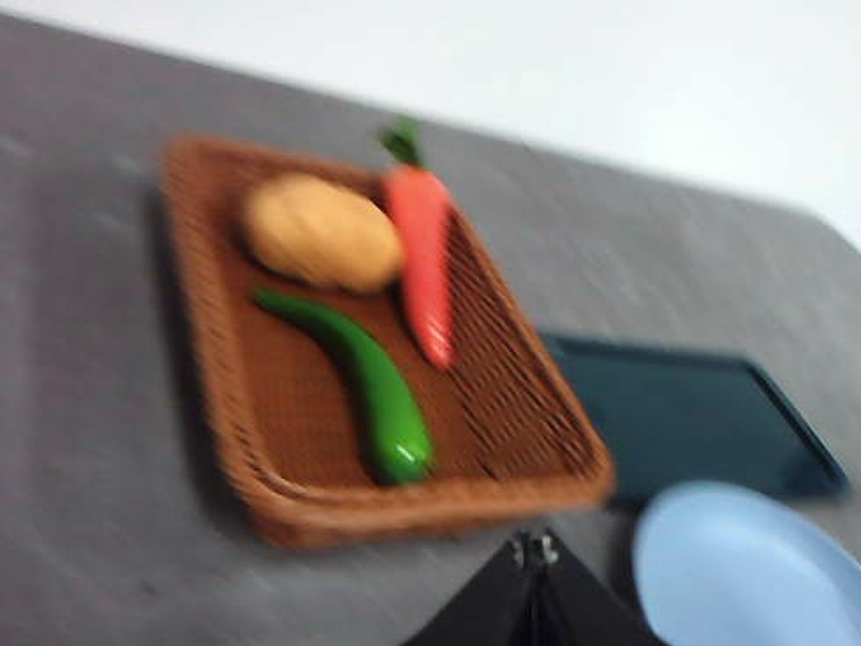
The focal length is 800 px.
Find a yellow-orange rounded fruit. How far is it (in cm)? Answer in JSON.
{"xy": [323, 231], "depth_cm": 46.7}
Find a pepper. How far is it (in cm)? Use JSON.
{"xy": [386, 395], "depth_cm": 41.1}
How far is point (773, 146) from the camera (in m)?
1.06
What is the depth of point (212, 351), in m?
0.35
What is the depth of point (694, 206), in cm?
98.7
